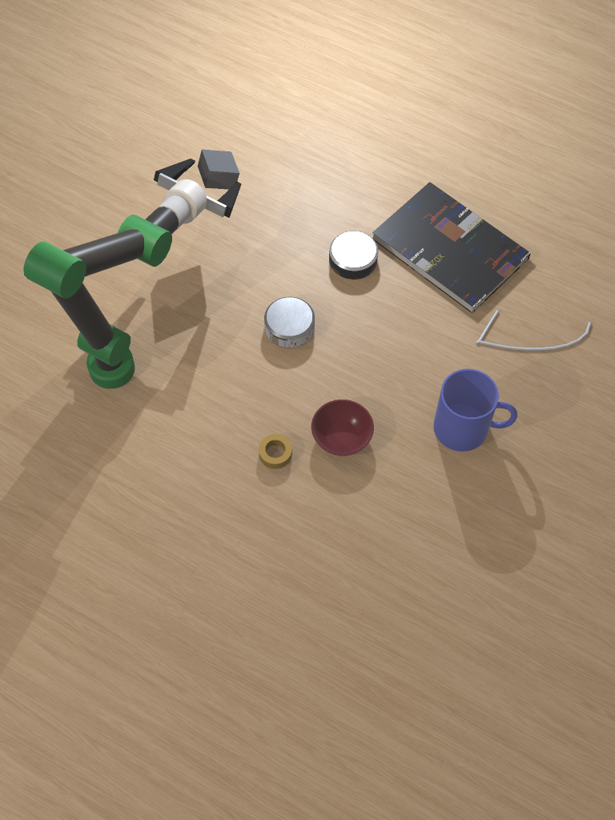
I need the actual distance from the can at (289, 322) to the bowl at (342, 427), not the on-screen one.
0.20 metres.
How far is the book at (451, 247) away from the point at (399, 255)?
0.09 metres.
What's the camera's distance to the book at (451, 247)?
1.96 metres.
Say the depth of the bowl at (342, 427).
1.81 metres.
Is the point at (570, 645) nearer to the camera than the point at (387, 232), or the other way round?
The point at (570, 645).
